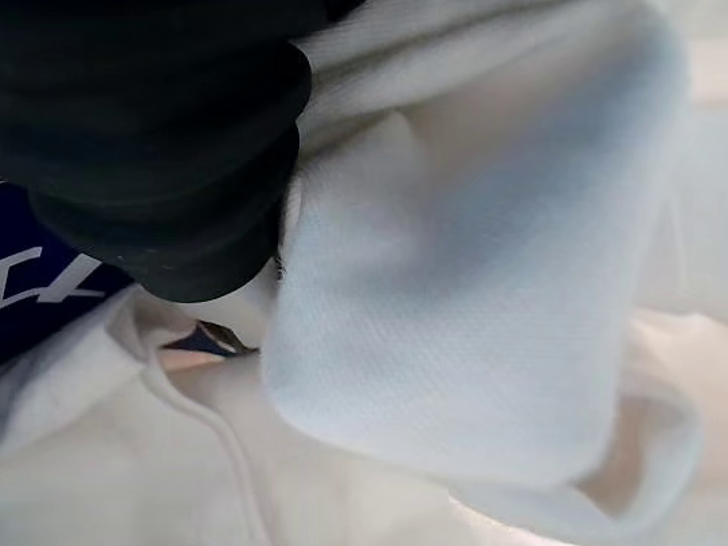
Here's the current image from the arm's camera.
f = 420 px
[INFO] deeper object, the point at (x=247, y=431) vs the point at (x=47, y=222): the point at (x=247, y=431)
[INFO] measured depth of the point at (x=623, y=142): 7.2 cm
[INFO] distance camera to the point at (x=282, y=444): 16.1 cm
